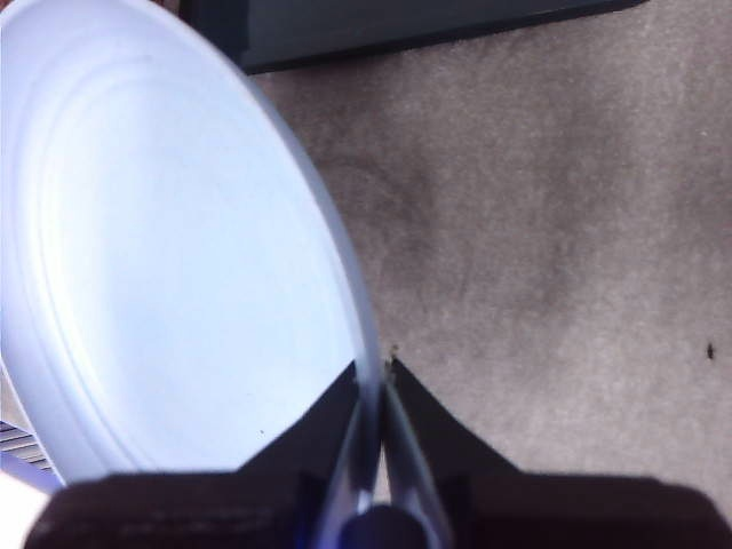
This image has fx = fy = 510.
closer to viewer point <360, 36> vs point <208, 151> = point <208, 151>
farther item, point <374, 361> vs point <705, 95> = point <705, 95>
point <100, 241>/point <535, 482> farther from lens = point <100, 241>
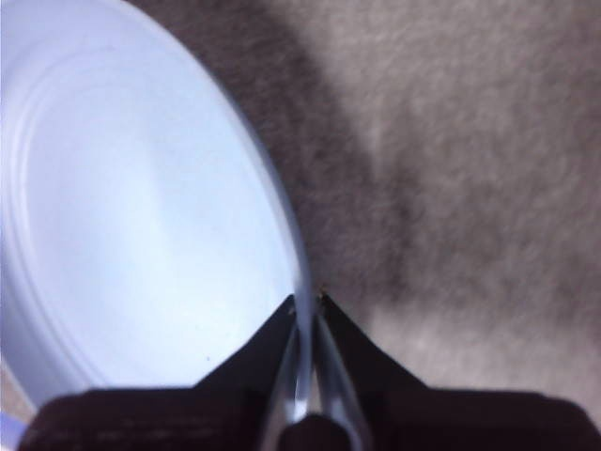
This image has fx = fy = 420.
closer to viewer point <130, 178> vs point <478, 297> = point <478, 297>
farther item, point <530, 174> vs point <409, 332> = point <409, 332>
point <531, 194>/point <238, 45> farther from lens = point <238, 45>
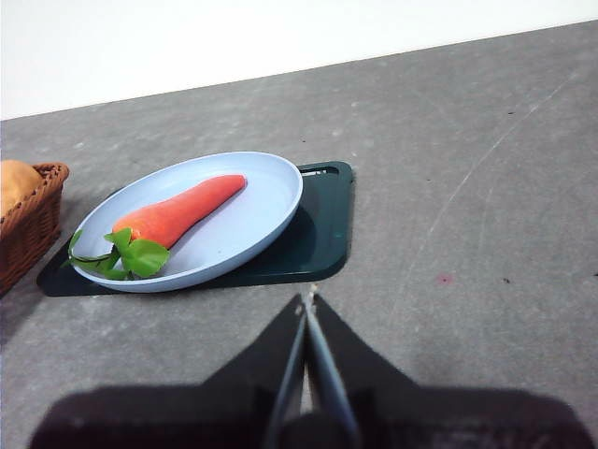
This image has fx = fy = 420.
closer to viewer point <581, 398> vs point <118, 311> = point <581, 398>
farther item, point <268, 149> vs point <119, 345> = point <268, 149>
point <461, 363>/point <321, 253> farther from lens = point <321, 253>
